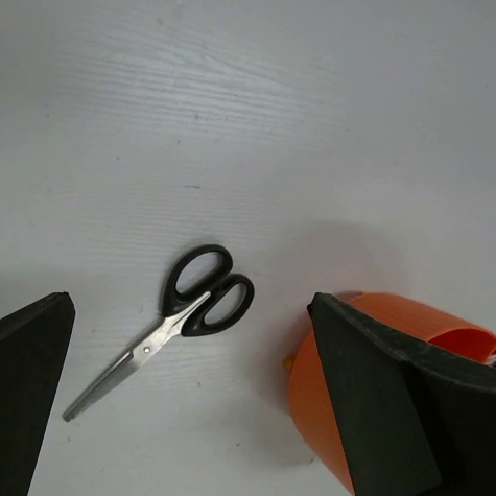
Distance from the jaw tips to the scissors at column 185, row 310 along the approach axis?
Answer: 66 millimeters.
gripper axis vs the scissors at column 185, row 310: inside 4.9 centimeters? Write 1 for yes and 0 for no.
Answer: 0
